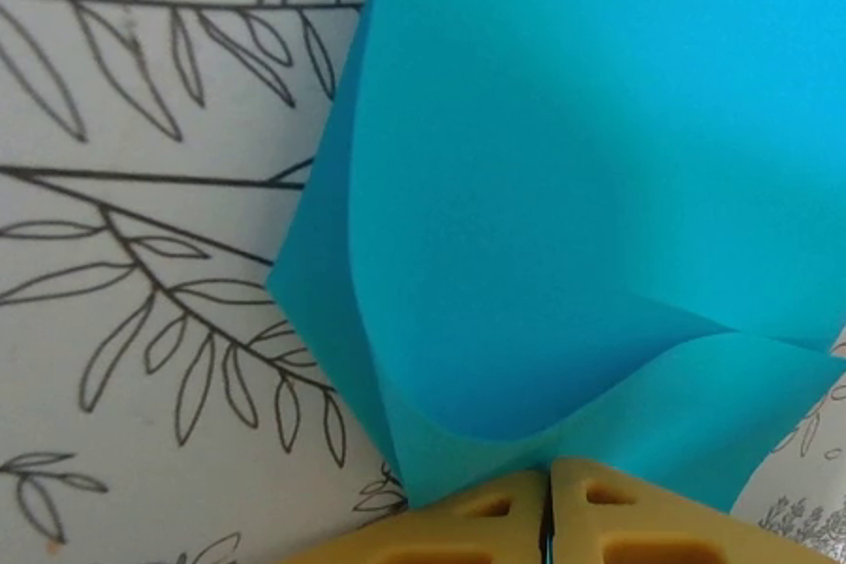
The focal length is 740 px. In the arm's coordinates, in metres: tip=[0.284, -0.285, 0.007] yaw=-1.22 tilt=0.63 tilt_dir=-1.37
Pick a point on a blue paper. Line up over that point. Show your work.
Blue paper: at (690, 32)
Going straight down, the gripper lands at: (539, 492)
Gap right in the image: about 0.018 m
Gap up in the image: about 0.056 m
Image right, in the arm's axes = (cos(yaw), sin(yaw)) = (cos(-1.22), sin(-1.22)) = (0.344, -0.939)
Image up, in the arm's axes = (-sin(yaw), cos(yaw)) = (0.939, 0.344)
Move = gap right * image right + gap up * image up = 0.018 * (0.344, -0.939) + 0.056 * (0.939, 0.344) = (0.059, 0.002) m
Goal = tip + move = (0.284, -0.285) + (0.059, 0.002) = (0.343, -0.283) m
Length of the move = sqrt(0.059^2 + 0.002^2) = 0.059 m
Lined up before moving (within 0.02 m)? 0.059 >= 0.02, so no
